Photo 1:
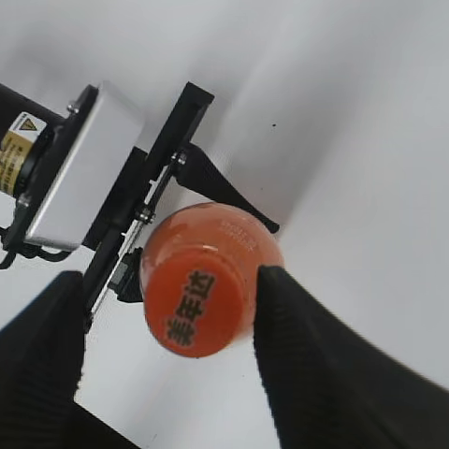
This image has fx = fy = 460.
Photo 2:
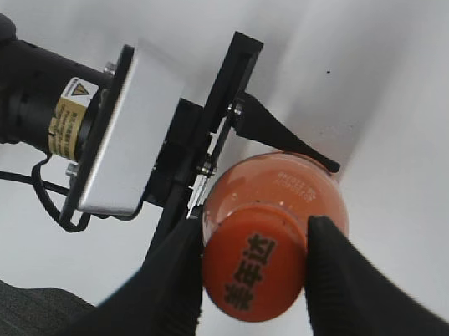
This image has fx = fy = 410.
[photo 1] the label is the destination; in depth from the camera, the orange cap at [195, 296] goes farther
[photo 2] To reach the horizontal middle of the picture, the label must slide right.
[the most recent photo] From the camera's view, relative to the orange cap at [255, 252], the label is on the left.
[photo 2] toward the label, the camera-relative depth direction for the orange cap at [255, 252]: farther
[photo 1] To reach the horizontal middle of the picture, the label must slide right.
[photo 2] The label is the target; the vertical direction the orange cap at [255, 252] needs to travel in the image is up.
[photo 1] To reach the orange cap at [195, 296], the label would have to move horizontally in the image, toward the right.
